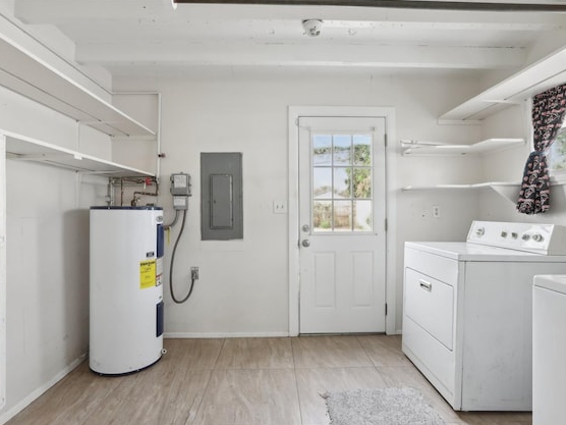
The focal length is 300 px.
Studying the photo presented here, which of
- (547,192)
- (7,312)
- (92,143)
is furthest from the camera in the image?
(92,143)

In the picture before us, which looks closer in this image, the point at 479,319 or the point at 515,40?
the point at 479,319

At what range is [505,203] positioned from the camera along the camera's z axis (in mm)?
2550

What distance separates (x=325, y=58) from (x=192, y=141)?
136 centimetres

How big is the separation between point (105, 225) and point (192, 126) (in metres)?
1.21

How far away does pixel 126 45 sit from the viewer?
2373mm

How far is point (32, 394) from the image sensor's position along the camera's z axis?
189cm

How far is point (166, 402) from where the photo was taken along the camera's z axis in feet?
6.17

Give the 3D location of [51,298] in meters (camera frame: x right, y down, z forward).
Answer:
(-1.58, 0.58, 2.07)

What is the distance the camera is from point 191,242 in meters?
2.82

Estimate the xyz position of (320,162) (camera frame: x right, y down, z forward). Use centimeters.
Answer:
(35, -47, 287)

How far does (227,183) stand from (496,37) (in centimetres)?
240

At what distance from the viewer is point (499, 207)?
2.62 meters

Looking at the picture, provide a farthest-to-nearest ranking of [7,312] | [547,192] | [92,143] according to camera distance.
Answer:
[92,143]
[547,192]
[7,312]

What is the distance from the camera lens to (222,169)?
2826 mm

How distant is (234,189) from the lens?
9.29ft

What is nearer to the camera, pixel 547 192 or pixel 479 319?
pixel 479 319

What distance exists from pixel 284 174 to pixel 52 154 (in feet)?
5.70

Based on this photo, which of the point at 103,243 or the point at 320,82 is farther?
the point at 320,82

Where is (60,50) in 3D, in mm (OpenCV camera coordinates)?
(-1587, -1154, 2174)

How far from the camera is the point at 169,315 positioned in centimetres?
280

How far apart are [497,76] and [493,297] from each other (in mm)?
1977

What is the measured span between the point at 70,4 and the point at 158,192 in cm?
145
